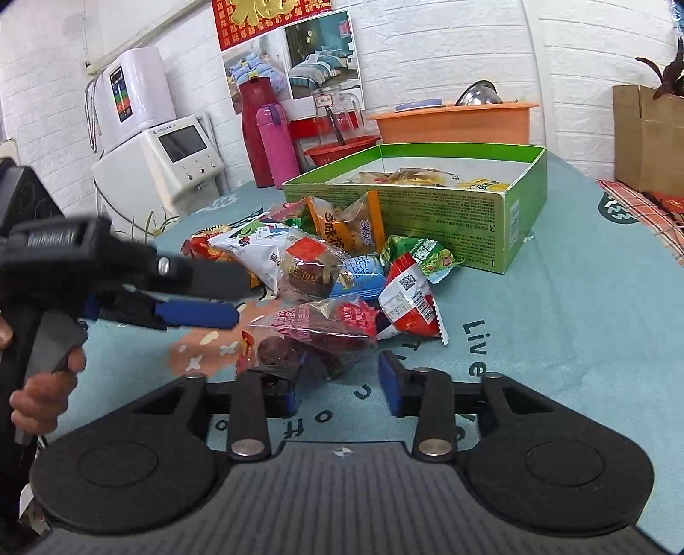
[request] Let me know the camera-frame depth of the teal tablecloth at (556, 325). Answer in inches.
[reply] Around 6.7 inches.
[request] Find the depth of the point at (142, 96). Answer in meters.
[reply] About 0.664 meters from the camera.
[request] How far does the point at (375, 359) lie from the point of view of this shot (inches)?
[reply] Its depth is about 7.5 inches.
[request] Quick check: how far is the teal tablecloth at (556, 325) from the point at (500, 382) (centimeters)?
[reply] I get 12.7 centimeters.
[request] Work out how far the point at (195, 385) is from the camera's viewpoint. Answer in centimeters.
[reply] I'd estimate 8.0 centimeters.
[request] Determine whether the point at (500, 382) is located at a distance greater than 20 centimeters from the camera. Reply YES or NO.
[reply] NO
